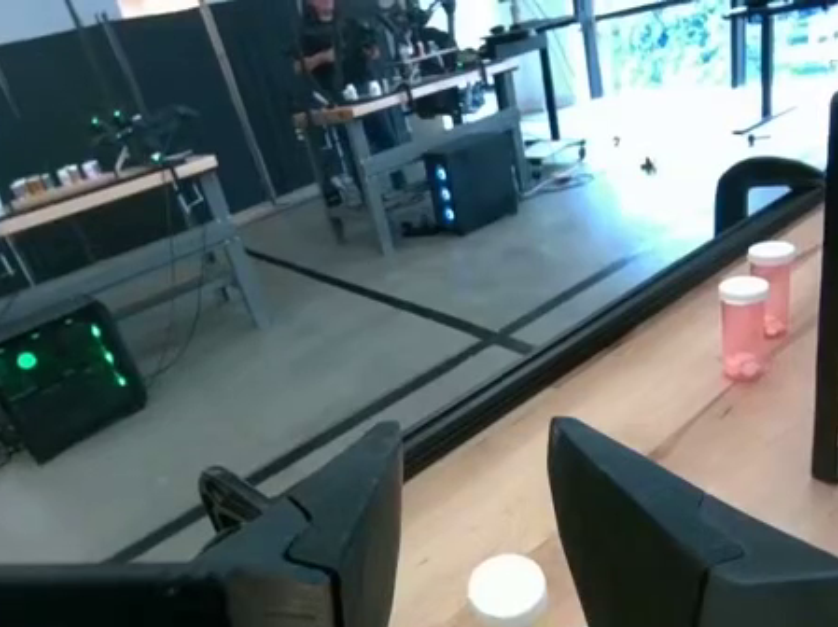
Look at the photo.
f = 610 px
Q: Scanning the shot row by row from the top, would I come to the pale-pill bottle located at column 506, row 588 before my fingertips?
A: No.
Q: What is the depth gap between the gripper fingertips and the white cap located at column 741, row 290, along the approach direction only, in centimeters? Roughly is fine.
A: Approx. 24 centimeters.
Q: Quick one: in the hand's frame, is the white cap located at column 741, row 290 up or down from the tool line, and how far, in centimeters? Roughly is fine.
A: Move 4 centimeters down.
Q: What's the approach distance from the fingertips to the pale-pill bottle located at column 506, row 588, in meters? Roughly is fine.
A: Around 0.06 meters to go.
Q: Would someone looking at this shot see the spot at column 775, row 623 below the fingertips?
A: Yes.
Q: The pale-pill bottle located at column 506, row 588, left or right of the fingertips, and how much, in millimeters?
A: It comes to 19 millimeters to the right.
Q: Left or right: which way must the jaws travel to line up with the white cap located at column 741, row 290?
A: Right!
